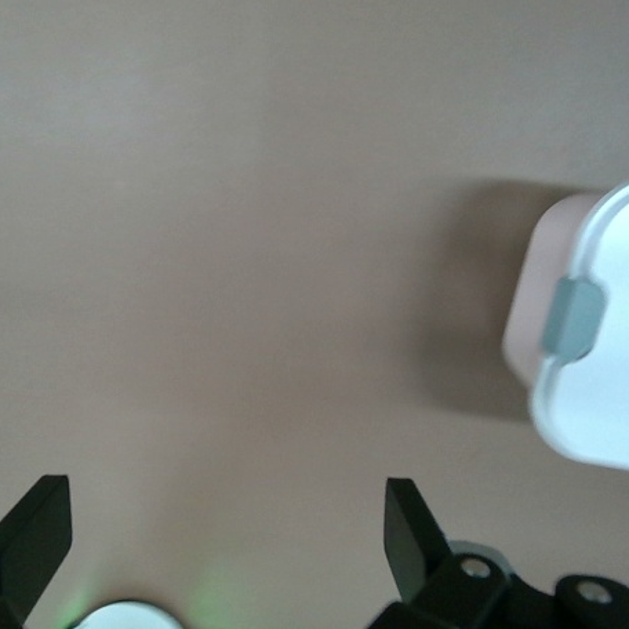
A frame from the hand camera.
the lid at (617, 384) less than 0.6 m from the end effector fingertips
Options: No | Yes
Yes

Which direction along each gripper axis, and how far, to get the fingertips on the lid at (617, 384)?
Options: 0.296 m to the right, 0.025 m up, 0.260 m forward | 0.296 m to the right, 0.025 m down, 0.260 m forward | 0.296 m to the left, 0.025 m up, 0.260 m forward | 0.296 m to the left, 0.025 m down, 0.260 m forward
0.296 m to the right, 0.025 m down, 0.260 m forward

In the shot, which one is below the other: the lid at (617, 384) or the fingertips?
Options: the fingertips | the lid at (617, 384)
the fingertips

